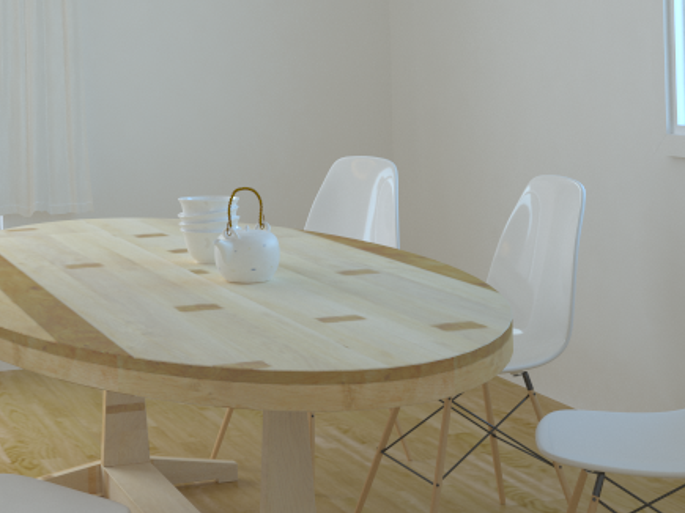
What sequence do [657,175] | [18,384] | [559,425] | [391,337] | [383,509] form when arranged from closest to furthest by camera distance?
1. [391,337]
2. [559,425]
3. [383,509]
4. [657,175]
5. [18,384]

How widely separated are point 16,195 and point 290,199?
3.90 ft

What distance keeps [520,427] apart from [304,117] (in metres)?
1.76

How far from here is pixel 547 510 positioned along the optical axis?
12.9 feet

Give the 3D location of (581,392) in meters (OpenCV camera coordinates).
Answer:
(0.79, 0.44, 4.93)

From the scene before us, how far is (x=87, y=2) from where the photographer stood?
5.45m

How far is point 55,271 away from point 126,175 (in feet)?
7.61

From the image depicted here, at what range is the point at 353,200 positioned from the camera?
14.6 ft

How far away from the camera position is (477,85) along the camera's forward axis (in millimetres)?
5362

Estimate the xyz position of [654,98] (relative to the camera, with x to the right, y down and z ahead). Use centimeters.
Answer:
(94, -48, 431)

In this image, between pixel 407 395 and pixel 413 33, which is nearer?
pixel 407 395

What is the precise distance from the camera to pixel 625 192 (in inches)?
180

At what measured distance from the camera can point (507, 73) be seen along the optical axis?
16.9 feet

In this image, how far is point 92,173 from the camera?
5557 millimetres

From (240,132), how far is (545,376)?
1.59 m

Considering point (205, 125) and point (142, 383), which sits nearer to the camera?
point (142, 383)

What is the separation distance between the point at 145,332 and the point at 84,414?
235cm

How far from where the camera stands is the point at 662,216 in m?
4.42

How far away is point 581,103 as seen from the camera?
475cm

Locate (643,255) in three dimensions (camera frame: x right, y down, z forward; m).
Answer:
(0.93, -0.01, 4.53)

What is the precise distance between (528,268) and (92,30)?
95.8 inches

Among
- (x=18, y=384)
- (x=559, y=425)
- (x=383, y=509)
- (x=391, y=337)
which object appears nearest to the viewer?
(x=391, y=337)

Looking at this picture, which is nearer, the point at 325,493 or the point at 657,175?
the point at 325,493
